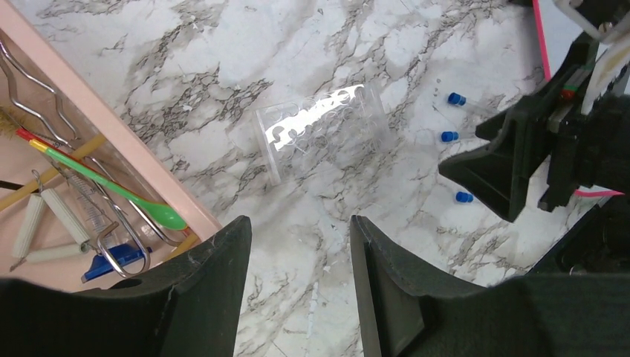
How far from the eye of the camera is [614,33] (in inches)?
6.43

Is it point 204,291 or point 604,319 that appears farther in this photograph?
point 204,291

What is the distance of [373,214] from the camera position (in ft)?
1.208

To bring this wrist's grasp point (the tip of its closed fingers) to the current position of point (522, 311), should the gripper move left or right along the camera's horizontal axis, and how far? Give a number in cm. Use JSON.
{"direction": "right", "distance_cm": 2.9}

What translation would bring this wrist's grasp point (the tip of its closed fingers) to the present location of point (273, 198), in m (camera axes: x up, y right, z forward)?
(0.001, -0.040, 0.192)

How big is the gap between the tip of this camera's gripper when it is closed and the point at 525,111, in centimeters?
14.6

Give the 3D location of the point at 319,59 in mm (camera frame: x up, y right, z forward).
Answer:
(138, 1, 362)

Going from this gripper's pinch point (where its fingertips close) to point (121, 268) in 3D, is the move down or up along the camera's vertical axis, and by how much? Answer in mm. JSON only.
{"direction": "down", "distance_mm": 49}

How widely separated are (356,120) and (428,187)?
4.68 inches

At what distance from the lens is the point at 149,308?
0.183 feet

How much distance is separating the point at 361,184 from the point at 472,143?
0.162m

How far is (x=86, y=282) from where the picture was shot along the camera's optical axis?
0.949 feet

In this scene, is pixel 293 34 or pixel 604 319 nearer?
pixel 604 319

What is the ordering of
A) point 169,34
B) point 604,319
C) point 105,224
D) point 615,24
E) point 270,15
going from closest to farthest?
point 604,319, point 615,24, point 105,224, point 169,34, point 270,15

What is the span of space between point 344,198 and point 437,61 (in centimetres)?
21.2

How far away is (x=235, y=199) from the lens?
1.086 ft

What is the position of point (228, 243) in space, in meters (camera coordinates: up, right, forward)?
(-0.020, -0.030, 0.107)

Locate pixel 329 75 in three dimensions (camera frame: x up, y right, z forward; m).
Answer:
(0.121, 0.013, 0.364)

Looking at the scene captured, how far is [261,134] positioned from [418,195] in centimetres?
19.6

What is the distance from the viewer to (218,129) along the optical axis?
0.331 metres

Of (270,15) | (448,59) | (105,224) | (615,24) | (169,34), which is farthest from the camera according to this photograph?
(448,59)

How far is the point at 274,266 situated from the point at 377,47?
27.7 centimetres

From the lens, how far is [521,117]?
187 mm

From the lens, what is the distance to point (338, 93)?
36.5 centimetres

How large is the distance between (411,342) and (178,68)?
0.340m

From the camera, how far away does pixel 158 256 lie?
0.298 m
